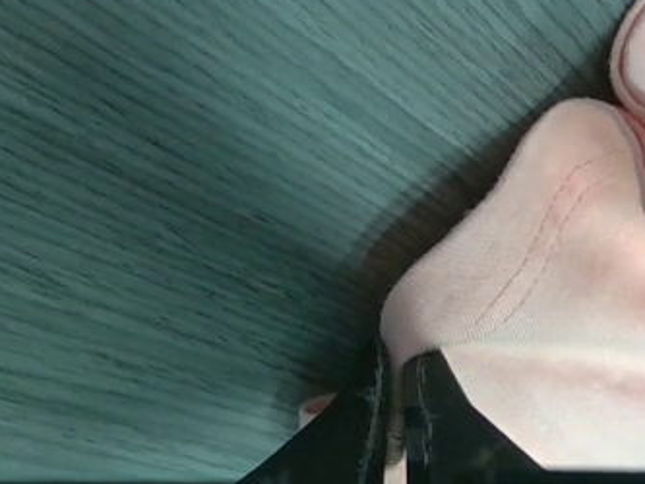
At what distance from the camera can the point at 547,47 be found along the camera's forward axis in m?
0.135

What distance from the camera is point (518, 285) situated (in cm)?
15.1

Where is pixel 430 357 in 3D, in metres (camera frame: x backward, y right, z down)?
(-0.130, 0.019, 0.020)

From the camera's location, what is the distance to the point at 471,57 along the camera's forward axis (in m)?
0.129

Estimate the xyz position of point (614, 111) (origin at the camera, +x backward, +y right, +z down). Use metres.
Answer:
(-0.144, 0.057, -0.026)

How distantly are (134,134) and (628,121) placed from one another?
93 mm

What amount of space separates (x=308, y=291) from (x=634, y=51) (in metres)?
0.078

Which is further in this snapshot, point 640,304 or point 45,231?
point 640,304

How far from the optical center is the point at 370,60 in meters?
0.121

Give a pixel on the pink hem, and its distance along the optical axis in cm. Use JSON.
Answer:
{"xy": [516, 273], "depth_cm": 15.0}

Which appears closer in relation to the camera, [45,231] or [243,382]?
[45,231]

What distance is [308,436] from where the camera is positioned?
95 mm

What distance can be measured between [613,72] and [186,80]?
8.2 cm

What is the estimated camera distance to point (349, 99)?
123 mm

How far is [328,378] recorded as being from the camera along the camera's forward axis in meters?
0.150

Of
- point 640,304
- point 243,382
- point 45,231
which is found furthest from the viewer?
point 640,304

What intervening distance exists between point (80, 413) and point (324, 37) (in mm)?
72

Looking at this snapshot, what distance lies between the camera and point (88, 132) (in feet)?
0.356
